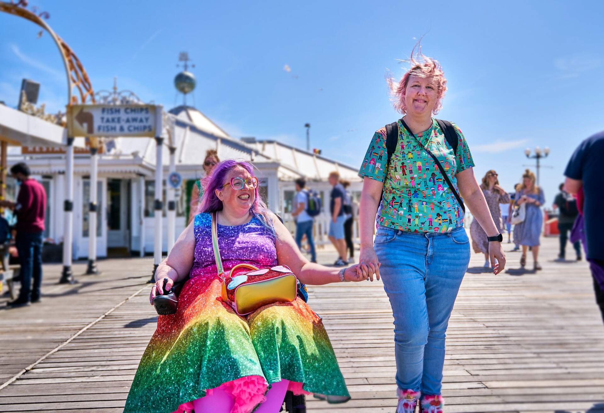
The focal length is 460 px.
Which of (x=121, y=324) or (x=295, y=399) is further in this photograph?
(x=121, y=324)

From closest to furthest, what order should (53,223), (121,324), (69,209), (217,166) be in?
(217,166), (121,324), (69,209), (53,223)

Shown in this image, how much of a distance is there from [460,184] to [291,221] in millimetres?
13153

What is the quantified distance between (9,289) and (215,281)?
5929 millimetres

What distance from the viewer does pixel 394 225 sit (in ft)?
7.36

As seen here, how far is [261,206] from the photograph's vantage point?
108 inches

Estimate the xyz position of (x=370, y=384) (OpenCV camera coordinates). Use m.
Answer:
(0.44, 1.14, 2.91)

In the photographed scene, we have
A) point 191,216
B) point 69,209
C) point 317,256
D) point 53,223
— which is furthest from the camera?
point 53,223

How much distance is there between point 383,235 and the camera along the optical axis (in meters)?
2.29

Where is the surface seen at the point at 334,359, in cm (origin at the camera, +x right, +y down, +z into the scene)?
(15, 71, 212)

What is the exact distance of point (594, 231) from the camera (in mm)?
2102

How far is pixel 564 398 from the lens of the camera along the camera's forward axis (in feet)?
8.04

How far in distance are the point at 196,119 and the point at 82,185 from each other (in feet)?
30.0

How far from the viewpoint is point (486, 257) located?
119 inches

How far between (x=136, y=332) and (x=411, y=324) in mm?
3109

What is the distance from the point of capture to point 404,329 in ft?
7.09

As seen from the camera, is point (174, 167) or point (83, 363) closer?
point (83, 363)

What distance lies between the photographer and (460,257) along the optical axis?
7.41 ft

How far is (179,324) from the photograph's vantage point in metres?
2.15

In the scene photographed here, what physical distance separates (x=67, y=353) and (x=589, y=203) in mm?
3948

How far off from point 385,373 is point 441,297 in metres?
1.08

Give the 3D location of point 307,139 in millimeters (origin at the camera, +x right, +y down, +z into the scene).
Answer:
(333, -3845, 26078)
